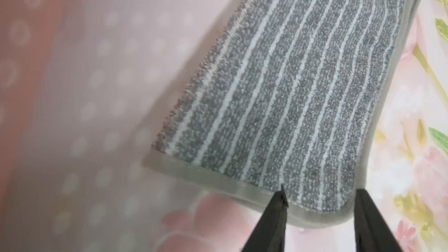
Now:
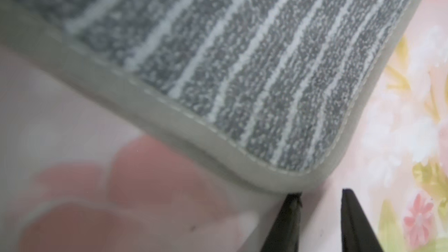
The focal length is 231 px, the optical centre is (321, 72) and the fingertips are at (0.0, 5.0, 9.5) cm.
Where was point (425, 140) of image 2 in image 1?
[403, 176]
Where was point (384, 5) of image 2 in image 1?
[367, 90]
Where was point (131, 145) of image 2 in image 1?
[205, 198]
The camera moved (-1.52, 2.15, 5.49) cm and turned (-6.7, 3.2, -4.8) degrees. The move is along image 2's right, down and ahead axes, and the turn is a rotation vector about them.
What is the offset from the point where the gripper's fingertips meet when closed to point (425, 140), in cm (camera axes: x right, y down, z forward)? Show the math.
Same point in image 1: (403, 176)
Lens distortion: small
Corrected for the turn = (403, 176) rotated by (6.7, -3.2, 4.8) degrees = (378, 149)
Parallax in x = 378 - 425 = -47 px
Pixels from centre = 378 - 321 = 57 px
Depth = (focal length × move right - pixels from centre × move ahead) / parallax = (231 × (-1.52) - 57 × 5.49) / (-47) = (-351.12 - 312.93) / (-47) = -664.05 / (-47) = 14.1 cm
Right of the camera ≈ 6.3 cm
Down from the camera ≈ 3.9 cm
Offset = (right, down, depth) - fingertips = (6.3, 3.9, 14.1) - (0.0, 5.0, 9.5) = (6.3, -1.1, 4.6) cm
Is that point where the fingertips would close? no
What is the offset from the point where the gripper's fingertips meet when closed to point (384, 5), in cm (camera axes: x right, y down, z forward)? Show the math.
Same point in image 1: (367, 90)
Lens distortion: small, but non-square pixels can throw off triangulation
Depth ≈ 12.0 cm
Right of the camera ≈ 3.3 cm
Down from the camera ≈ -3.3 cm
Offset = (right, down, depth) - fingertips = (3.3, -3.3, 12.0) - (0.0, 5.0, 9.5) = (3.3, -8.3, 2.5) cm
Is that point where the fingertips would close? no
